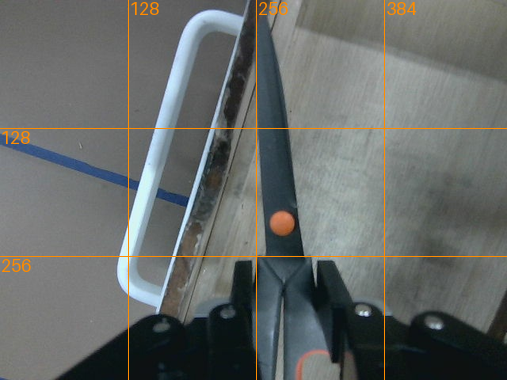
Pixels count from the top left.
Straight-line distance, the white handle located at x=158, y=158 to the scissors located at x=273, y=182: 0.078 metres.
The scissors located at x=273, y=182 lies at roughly 0.141 metres from the camera.
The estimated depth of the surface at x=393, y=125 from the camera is 0.212 metres.
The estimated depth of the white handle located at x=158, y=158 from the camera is 0.191 metres.
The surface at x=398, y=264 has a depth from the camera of 0.218 metres.
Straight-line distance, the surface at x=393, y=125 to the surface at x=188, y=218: 0.128 metres.
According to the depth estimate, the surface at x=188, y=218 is 0.171 metres from the camera.
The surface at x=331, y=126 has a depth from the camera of 0.212 metres.
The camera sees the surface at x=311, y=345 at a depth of 0.133 metres.
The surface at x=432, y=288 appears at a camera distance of 0.219 metres.
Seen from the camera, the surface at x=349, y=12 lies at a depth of 0.208 metres.
